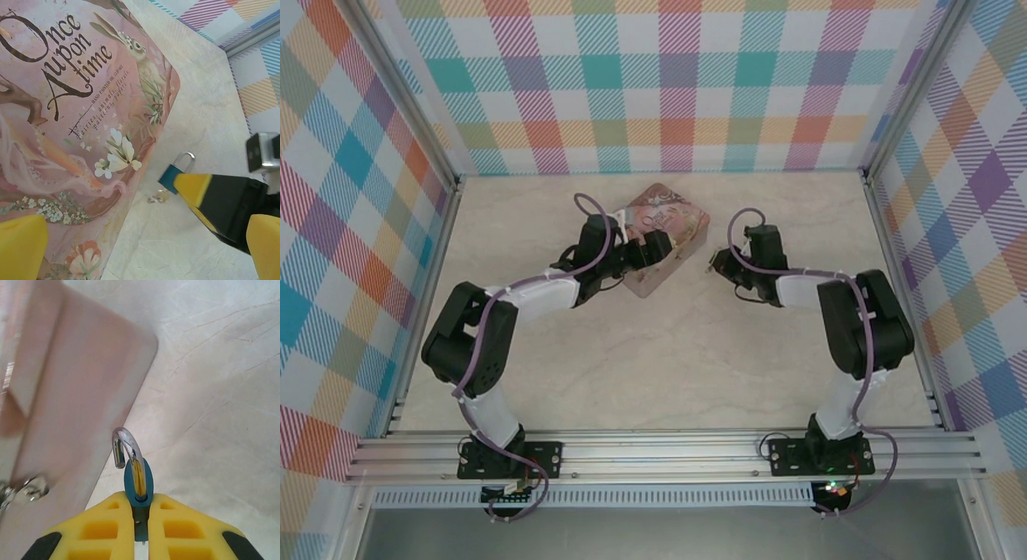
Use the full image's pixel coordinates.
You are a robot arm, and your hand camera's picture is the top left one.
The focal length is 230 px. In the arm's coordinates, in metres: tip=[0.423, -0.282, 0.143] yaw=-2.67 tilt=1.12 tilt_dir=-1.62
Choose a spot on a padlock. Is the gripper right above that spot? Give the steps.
Padlock: at (169, 173)
Spot straight below the gripper: (88, 232)
Offset right in the picture ≈ 0.124 m
Offset up in the picture ≈ 0.068 m
Picture right, in the arm's axes = (cos(yaw), sin(yaw)) = (cos(-2.67), sin(-2.67)) = (-0.891, -0.454)
Picture up, in the arm's axes = (-sin(yaw), cos(yaw)) = (0.454, -0.891)
Move = offset right × picture right + offset up × picture up = 0.124 × (-0.891, -0.454) + 0.068 × (0.454, -0.891) = (-0.080, -0.117) m
Target = tip + move = (0.423, -0.282) + (-0.080, -0.117) = (0.343, -0.399) m
Length of the move = √((-0.080)² + (-0.117)²) = 0.142 m
Lined up (within 0.02 m)? 0.142 ≥ 0.02, so no
